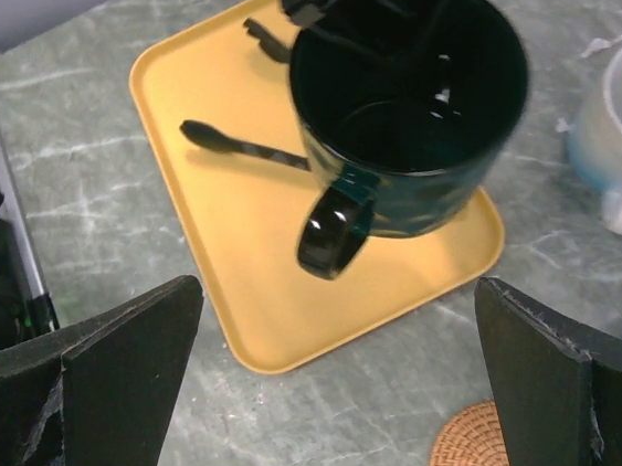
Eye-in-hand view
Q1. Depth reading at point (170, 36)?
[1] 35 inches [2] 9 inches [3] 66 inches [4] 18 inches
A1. [4] 18 inches

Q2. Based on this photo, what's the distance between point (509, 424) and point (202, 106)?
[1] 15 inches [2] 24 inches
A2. [1] 15 inches

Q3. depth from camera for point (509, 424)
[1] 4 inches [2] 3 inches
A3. [1] 4 inches

